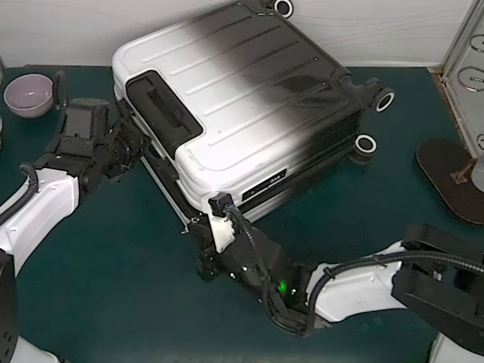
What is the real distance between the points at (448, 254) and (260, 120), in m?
0.395
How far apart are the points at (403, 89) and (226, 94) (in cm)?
35.5
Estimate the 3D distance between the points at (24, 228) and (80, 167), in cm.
14.5
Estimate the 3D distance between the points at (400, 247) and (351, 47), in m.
0.766
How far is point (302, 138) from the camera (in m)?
0.826
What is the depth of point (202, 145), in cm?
79.8
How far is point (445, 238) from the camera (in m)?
0.513
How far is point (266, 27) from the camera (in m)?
1.009
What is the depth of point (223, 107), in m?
0.854
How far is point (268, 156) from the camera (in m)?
0.794
